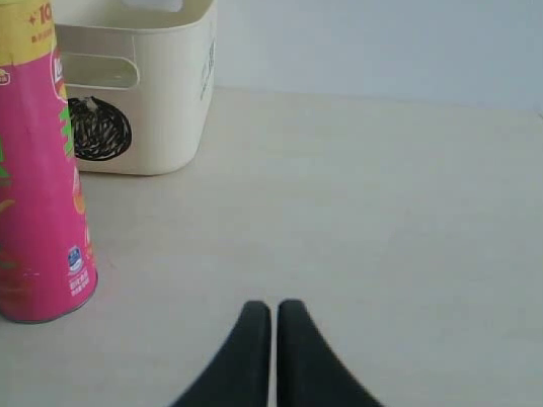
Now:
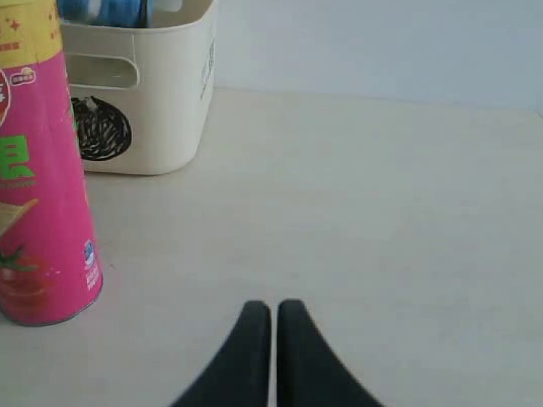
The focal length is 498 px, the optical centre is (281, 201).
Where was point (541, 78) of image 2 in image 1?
[541, 79]
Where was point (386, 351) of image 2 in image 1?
[384, 353]
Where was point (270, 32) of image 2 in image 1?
[271, 33]
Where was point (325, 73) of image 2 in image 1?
[325, 73]
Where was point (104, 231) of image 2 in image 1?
[103, 231]
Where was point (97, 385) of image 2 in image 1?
[95, 385]
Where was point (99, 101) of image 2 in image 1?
[99, 101]
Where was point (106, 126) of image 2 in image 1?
[107, 126]
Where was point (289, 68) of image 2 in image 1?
[289, 68]
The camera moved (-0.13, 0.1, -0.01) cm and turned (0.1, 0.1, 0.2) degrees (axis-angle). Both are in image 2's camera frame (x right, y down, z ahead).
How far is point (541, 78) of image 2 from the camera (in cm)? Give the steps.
Match in image 1: (541, 79)
Lens distortion: small
Without the rotation = (541, 79) rotated by (-0.1, -0.1, -0.2) degrees = (539, 79)
Shift in x = 539 − 541 = -2 px, too small to triangulate
Depth ≈ 63.8 cm
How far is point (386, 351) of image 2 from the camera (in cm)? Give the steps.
Match in image 1: (384, 353)
Lens distortion: small
Without the rotation = (384, 353) rotated by (-0.1, -0.1, -0.2) degrees = (384, 354)
Shift in y = 354 − 351 = 3 px, too small to triangulate
Depth ≈ 33.2 cm
